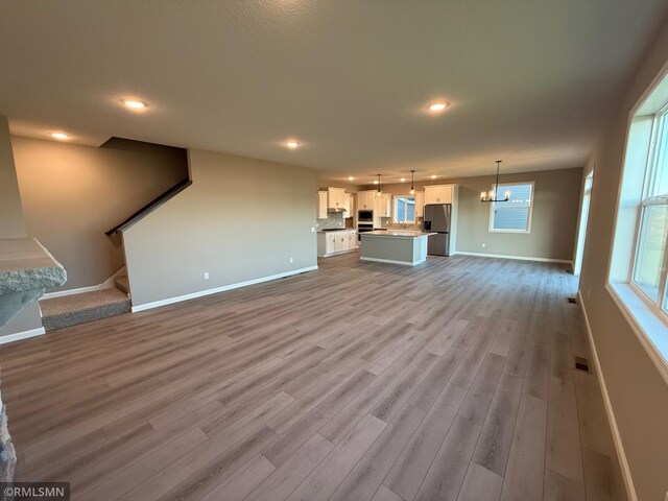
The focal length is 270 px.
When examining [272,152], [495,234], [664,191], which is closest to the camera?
[664,191]

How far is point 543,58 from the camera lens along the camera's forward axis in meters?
1.90

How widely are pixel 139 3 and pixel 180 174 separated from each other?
4595 millimetres

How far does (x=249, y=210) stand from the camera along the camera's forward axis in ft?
17.9

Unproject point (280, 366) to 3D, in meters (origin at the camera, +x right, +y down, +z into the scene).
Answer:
(-0.52, 1.12, 2.59)

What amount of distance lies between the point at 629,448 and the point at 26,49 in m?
4.35

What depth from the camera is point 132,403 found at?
83.5 inches

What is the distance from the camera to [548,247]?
763 centimetres

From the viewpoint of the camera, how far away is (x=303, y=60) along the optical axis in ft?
6.26

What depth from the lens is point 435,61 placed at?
1912 mm

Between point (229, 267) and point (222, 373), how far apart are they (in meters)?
3.03

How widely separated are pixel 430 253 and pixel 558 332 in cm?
580

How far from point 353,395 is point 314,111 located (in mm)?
2768

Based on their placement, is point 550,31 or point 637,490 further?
point 550,31

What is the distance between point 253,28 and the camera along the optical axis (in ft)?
5.20

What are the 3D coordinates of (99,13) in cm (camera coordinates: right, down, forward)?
(-126, -127, 145)

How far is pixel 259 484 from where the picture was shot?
147 centimetres

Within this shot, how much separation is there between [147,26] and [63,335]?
12.2 feet

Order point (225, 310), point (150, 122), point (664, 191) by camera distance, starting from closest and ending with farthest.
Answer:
point (664, 191) < point (150, 122) < point (225, 310)

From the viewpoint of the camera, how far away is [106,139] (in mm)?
4008

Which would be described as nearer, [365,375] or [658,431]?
[658,431]

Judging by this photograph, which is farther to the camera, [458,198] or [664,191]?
[458,198]

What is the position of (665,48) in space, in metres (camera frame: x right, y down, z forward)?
(1.88, -1.14, 1.53)
